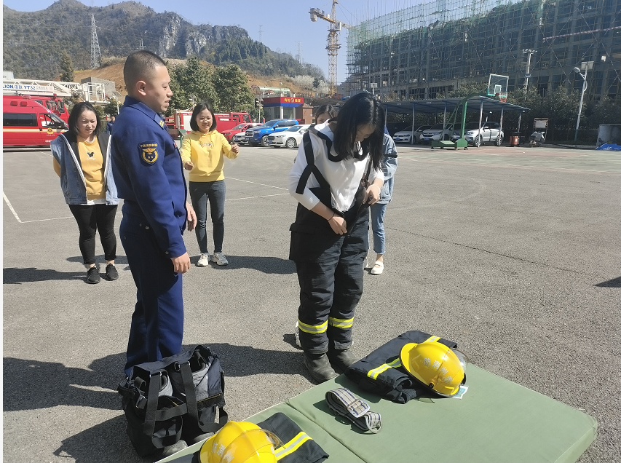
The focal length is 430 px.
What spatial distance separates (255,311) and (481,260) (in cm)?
314

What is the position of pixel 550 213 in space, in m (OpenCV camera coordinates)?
(4.70, -0.35, 8.32)

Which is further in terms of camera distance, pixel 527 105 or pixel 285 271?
pixel 527 105

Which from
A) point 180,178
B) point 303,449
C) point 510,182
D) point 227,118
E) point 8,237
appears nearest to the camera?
point 303,449

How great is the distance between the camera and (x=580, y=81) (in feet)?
151

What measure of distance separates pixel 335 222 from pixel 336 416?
119cm

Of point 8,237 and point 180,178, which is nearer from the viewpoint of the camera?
point 180,178

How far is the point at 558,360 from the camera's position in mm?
3291

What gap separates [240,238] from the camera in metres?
6.82

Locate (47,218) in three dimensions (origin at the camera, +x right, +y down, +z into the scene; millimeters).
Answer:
(-5106, -262, 8266)

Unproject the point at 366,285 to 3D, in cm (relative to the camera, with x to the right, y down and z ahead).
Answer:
(64, 61, 486)

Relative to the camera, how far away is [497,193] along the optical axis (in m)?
10.7

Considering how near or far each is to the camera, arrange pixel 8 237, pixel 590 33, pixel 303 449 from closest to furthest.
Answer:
pixel 303 449, pixel 8 237, pixel 590 33

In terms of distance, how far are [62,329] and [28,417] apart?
125 cm

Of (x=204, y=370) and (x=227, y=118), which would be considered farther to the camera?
(x=227, y=118)

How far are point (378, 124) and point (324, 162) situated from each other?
429 millimetres

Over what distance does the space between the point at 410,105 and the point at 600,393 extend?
112ft

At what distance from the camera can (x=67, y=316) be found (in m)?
4.02

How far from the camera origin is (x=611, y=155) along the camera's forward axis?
23828mm

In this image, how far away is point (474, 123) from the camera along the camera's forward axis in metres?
33.0

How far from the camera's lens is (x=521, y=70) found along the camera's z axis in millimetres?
53500

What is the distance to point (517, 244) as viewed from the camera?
6.25m

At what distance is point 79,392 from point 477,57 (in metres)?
67.3
